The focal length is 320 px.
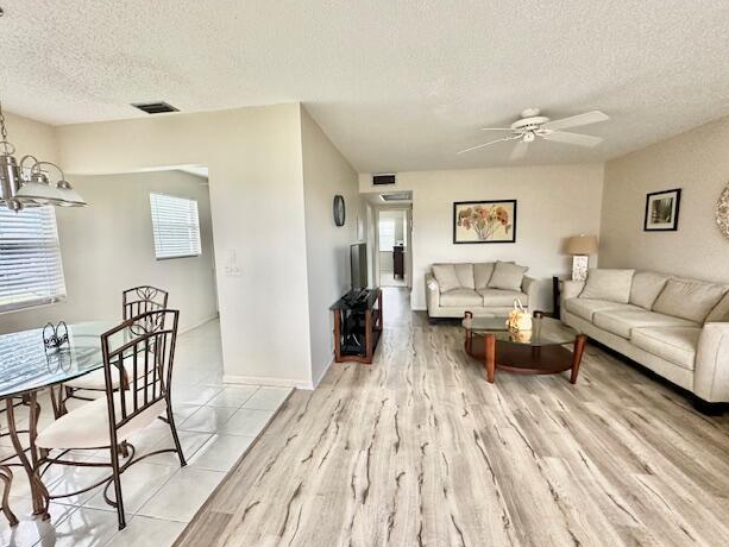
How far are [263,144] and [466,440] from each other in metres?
2.68

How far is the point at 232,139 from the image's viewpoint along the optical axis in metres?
2.71

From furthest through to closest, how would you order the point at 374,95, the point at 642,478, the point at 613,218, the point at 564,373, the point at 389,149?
1. the point at 613,218
2. the point at 389,149
3. the point at 564,373
4. the point at 374,95
5. the point at 642,478

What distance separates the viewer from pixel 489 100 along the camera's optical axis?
2.60 meters

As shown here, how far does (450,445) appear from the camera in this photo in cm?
208

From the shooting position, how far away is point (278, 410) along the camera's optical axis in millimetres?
2528

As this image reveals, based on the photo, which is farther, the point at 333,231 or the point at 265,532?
the point at 333,231

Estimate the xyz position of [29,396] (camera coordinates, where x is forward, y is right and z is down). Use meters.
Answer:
(1.60, -1.68, 0.61)

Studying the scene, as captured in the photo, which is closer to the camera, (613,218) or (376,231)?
(613,218)

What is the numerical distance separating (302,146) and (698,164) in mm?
4004

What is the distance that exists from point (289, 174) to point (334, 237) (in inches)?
45.0

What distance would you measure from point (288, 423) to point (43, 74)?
2837 millimetres

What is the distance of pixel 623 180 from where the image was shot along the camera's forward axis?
456 cm

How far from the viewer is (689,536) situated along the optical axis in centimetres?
144

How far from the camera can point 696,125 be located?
131 inches

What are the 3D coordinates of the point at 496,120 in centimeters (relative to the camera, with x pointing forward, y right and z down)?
(306, 123, -143)

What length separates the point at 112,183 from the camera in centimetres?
362

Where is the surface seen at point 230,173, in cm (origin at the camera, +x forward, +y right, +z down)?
(274, -114, -85)

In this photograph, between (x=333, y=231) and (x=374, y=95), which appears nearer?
(x=374, y=95)

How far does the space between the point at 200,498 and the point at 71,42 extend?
2526mm

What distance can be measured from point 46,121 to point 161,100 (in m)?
1.33

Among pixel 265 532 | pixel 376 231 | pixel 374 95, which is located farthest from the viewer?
pixel 376 231

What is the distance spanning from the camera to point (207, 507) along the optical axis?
5.33 ft
